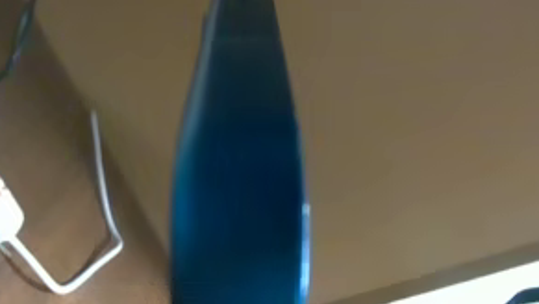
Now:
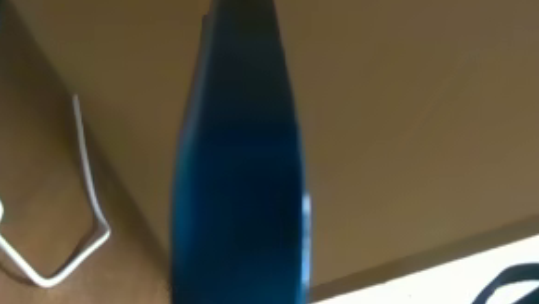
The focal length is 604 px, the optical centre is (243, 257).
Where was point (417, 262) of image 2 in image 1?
[421, 284]
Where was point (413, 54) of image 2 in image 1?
[421, 82]
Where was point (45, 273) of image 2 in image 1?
[60, 280]
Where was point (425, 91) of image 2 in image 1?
[432, 118]
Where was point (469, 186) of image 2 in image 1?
[473, 211]
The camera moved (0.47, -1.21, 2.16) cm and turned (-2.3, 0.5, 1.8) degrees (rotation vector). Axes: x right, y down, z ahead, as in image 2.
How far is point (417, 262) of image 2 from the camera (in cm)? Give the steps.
In image 1: (421, 284)
Lens distortion: small
Without the rotation = (421, 284) rotated by (2.3, -0.5, -1.8) degrees = (416, 254)
Disparity in y = 254 - 262 = -8 px, too small to triangulate
Estimated depth ≈ 96.9 cm
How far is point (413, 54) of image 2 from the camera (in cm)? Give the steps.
In image 1: (421, 82)
Lens distortion: small
Without the rotation = (421, 82) rotated by (2.3, -0.5, -1.8) degrees = (411, 50)
Disparity in y = 50 - 54 = -4 px, too small to triangulate
Estimated depth ≈ 82.6 cm
